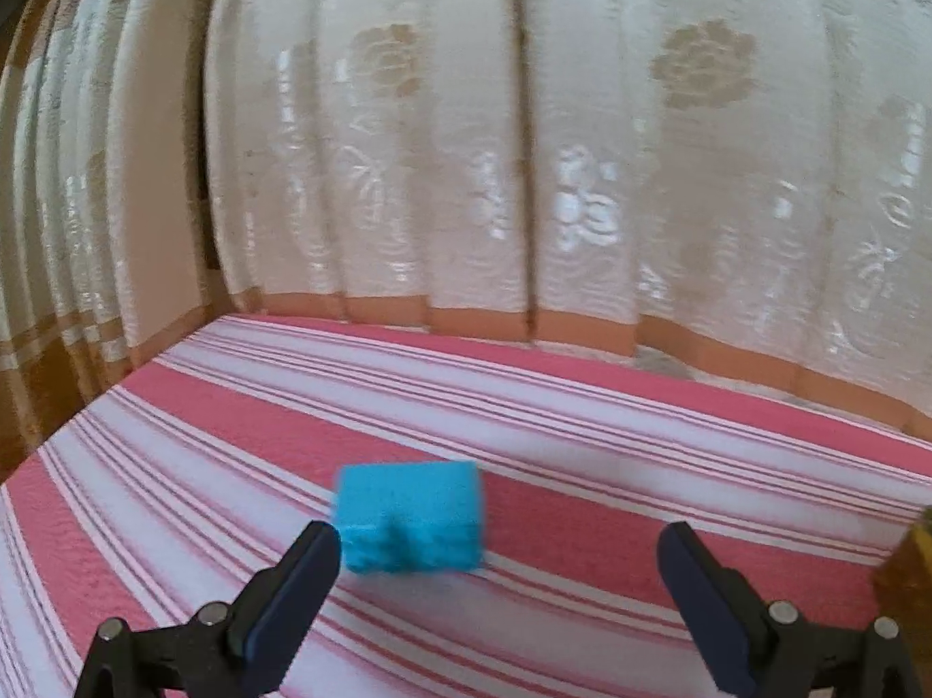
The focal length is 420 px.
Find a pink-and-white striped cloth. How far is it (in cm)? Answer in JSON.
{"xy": [537, 690], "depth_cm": 13.1}
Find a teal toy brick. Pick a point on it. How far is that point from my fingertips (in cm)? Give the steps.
Where the fingertips would meet: pixel (496, 520), depth: about 13.1 cm
Teal toy brick: pixel (401, 516), depth: about 16.0 cm
Forward = object depth - fingertip depth = 16.0 - 13.1 = 2.9 cm
Right of the fingertips: about -3.8 cm
Down from the fingertips: about 0.7 cm
Straight-line distance = sqrt(forward^2 + right^2 + down^2) = sqrt(2.9^2 + (-3.8)^2 + 0.7^2) = 4.8 cm
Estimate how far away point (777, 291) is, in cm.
26.5
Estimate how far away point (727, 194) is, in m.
0.245
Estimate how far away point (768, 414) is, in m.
0.293
